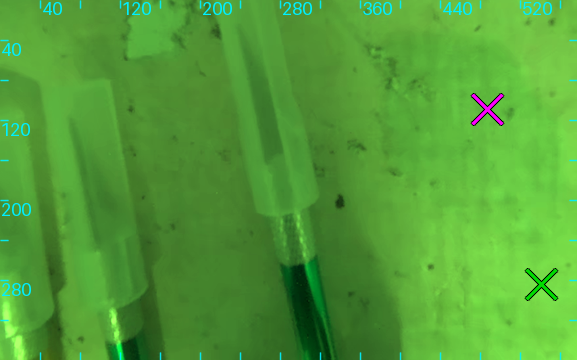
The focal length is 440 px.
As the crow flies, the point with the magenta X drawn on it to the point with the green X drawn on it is 3.8 cm.
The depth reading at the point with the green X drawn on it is 9.4 cm.
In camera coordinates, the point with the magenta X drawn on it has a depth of 8.3 cm.
